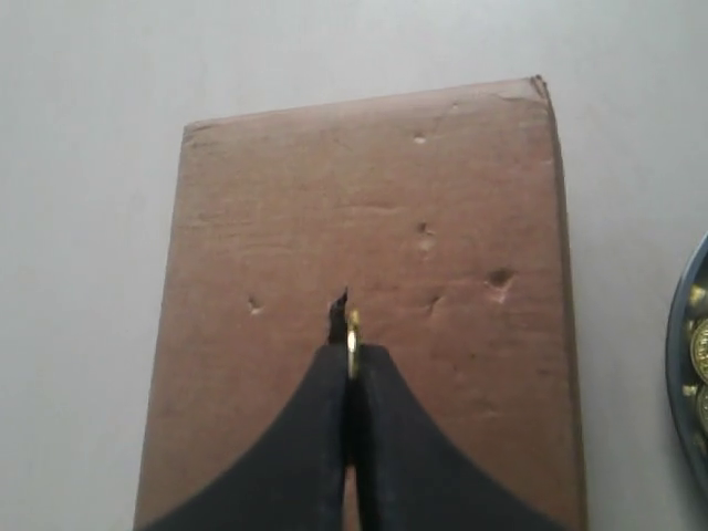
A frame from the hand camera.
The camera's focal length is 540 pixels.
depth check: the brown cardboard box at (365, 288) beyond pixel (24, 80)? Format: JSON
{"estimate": false}
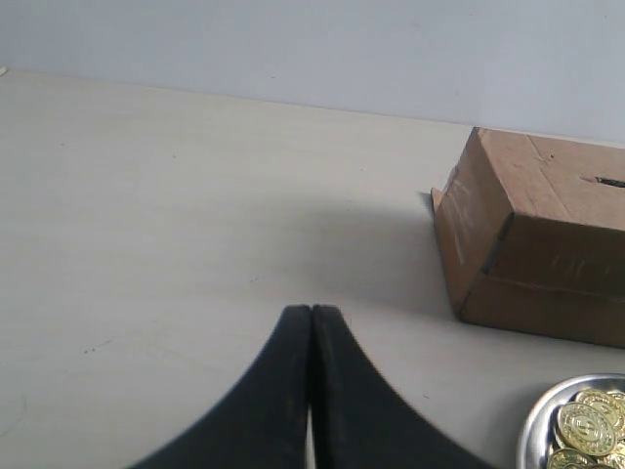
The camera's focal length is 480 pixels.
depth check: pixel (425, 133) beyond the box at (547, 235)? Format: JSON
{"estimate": true}
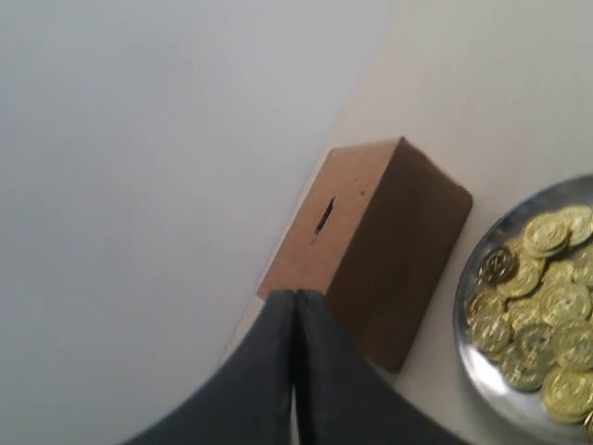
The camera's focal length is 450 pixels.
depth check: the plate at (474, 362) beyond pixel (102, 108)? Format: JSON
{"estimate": false}
